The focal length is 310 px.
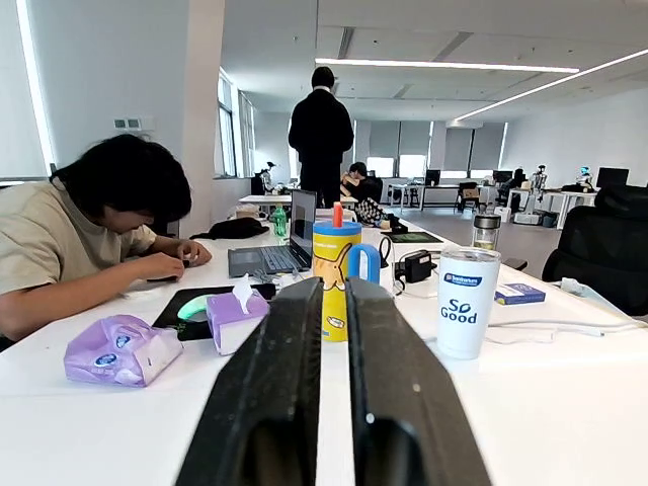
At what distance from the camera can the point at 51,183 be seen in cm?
74.6

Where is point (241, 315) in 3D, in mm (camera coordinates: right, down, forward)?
(-147, 85, 505)

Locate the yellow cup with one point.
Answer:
(333, 258)

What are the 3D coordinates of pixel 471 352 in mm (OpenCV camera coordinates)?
(225, 142, 490)

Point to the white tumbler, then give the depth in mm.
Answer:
(468, 304), 464 mm

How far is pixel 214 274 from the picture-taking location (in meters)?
0.885

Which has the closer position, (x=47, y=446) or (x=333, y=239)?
(x=47, y=446)

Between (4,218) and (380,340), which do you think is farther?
(4,218)

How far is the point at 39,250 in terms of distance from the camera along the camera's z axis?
0.648 meters

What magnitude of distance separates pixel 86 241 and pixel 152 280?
187 mm

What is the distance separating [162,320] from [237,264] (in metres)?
0.366

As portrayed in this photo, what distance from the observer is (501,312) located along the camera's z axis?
0.657m

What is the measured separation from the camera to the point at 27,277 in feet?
1.982

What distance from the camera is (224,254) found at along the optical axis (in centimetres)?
111.1

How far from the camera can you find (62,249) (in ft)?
2.324

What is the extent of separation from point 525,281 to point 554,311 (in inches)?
7.02

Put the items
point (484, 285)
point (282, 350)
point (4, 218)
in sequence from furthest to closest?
point (4, 218) → point (484, 285) → point (282, 350)

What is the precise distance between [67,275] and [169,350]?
46.1 centimetres

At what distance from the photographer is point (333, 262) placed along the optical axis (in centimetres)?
50.4
